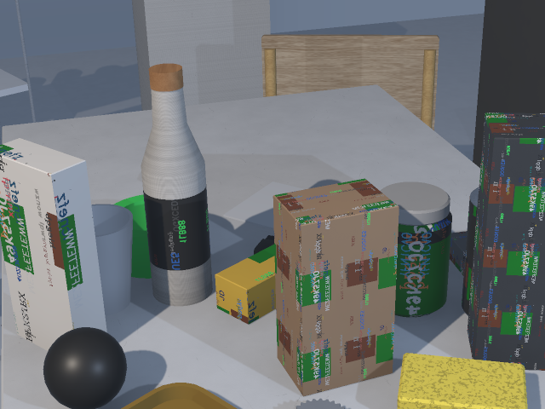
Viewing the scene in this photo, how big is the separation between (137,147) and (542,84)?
1.998 feet

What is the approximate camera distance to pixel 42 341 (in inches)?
32.05

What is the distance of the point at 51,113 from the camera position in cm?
422.9

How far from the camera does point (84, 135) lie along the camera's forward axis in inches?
51.47

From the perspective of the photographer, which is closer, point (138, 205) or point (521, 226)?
point (521, 226)

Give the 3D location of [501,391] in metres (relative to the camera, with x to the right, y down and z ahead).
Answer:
(0.180, 0.146, 0.705)

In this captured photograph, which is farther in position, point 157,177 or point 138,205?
point 138,205

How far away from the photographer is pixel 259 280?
0.843m

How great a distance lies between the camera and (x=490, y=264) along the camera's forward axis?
731 millimetres

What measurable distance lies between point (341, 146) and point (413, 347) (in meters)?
0.483

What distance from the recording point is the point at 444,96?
4.311 metres

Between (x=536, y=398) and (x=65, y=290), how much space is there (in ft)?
1.314

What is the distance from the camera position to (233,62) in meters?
2.791

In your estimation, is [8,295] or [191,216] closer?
[191,216]

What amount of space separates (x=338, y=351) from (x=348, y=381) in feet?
0.112

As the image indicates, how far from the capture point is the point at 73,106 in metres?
4.320

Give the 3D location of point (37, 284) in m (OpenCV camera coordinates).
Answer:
(-0.205, 0.069, 0.784)
